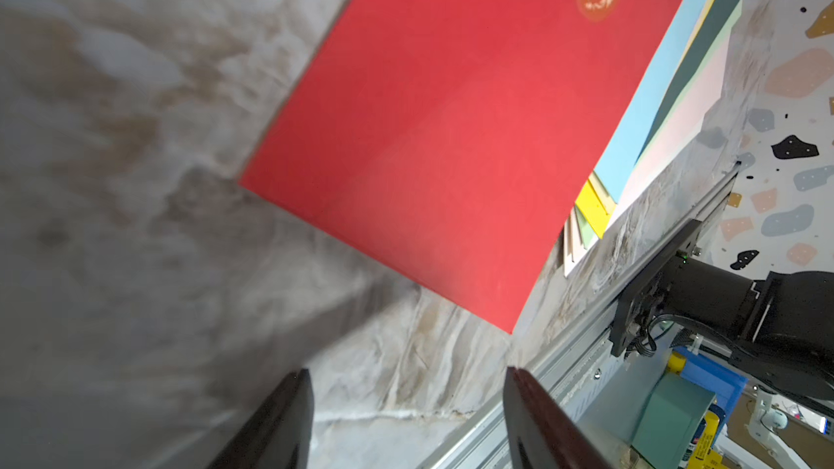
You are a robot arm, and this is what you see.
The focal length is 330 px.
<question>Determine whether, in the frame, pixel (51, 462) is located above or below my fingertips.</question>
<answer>Below.</answer>
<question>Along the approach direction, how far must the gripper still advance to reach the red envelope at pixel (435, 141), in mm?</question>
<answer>Approx. 29 mm.</answer>
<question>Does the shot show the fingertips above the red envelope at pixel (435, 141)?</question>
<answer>No.</answer>
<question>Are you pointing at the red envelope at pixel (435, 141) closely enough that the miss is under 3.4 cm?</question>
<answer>No.</answer>
